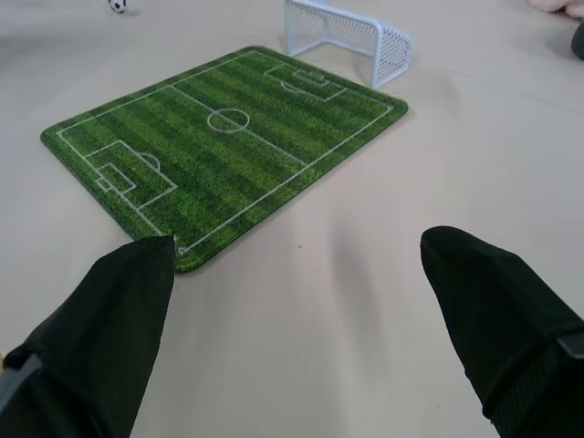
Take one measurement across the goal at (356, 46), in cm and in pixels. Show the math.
True size ≈ 13.1 cm
Edges: (284, 18), (408, 67)
Size in the image = √((408 - 284)² + (67 - 18)²) = 133 px
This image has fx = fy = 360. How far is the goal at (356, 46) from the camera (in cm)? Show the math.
Depth = focal length · true size / size in the image = 360 · 13.1 / 133 = 35.5 cm
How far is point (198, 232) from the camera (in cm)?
21.1
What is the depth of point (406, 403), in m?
0.14
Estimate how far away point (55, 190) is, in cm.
24.2
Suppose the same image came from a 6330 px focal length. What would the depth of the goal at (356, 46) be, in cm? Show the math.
Depth = focal length · true size / size in the image = 6330 · 13.1 / 133 = 623.5 cm
